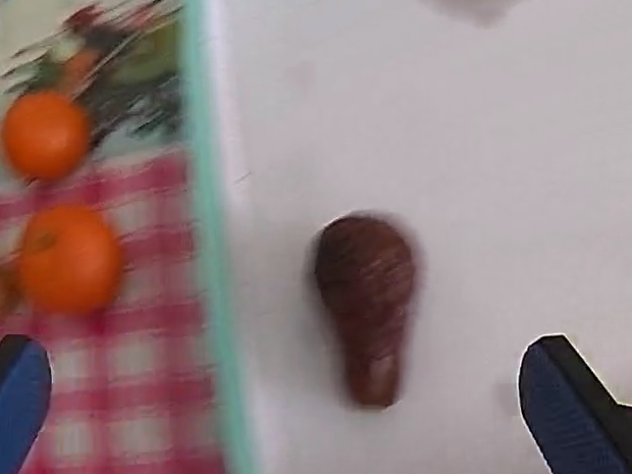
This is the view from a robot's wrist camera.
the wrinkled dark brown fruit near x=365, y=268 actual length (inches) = 2.1
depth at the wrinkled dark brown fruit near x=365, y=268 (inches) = 6.6
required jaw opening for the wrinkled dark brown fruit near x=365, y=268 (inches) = 0.9
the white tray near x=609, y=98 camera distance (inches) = 8.2
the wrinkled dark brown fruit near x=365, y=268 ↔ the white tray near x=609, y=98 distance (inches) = 4.7
